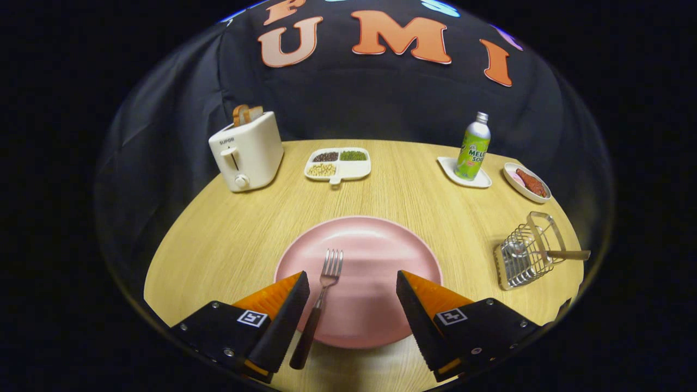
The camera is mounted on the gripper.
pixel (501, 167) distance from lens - 0.44 meters
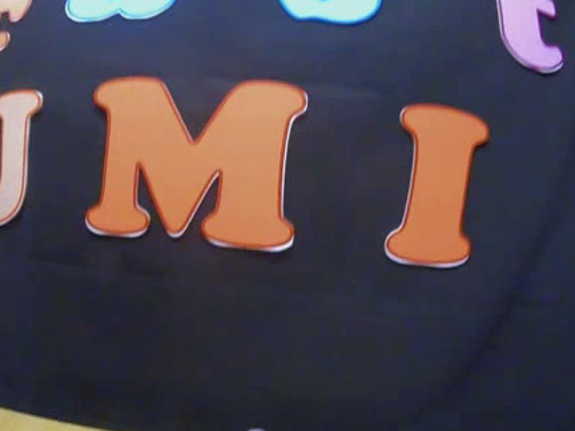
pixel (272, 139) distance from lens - 0.68 meters
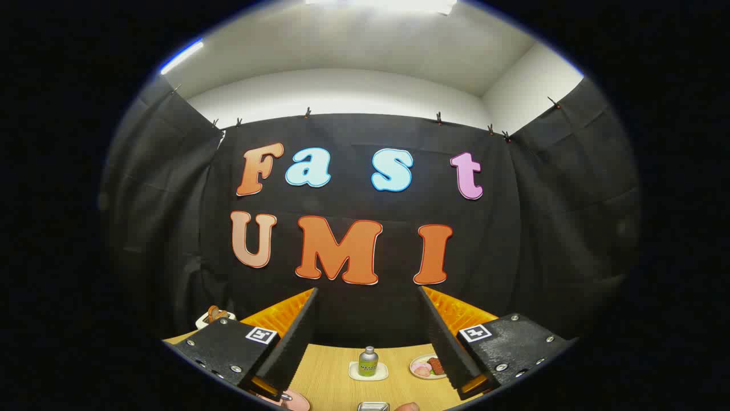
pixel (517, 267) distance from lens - 0.69 meters
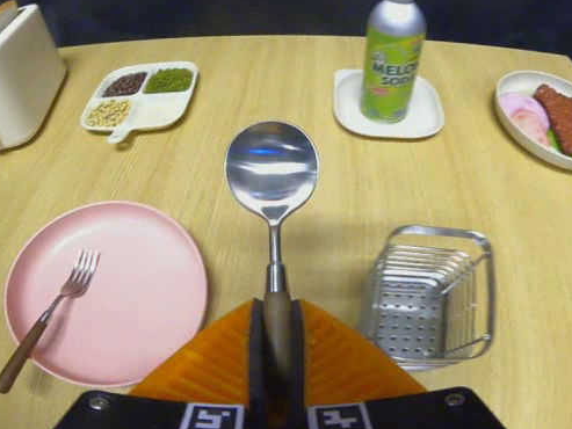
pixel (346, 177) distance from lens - 0.40 meters
